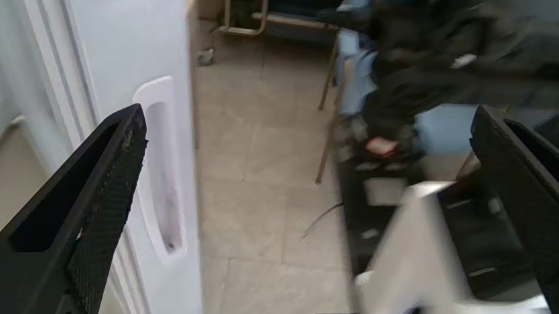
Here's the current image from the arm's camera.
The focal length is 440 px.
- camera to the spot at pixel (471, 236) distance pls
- 32.8 centimeters
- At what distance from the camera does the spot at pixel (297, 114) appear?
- 193.9 centimeters
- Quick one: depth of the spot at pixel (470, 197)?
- 34.2 centimeters
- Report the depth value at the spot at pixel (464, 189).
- 34.9 centimeters
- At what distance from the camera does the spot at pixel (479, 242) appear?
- 32.4 centimeters
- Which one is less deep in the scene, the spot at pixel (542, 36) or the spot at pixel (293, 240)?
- the spot at pixel (542, 36)
